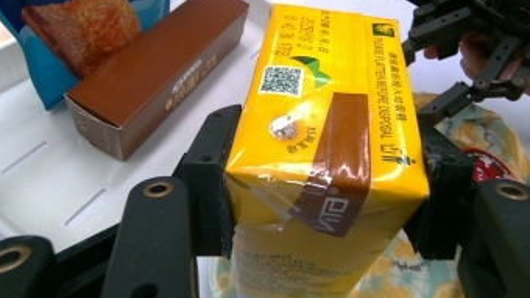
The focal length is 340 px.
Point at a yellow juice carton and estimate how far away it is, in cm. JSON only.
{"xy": [326, 145], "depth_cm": 7.7}
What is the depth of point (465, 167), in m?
0.073
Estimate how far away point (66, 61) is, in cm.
26.2
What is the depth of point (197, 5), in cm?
31.8
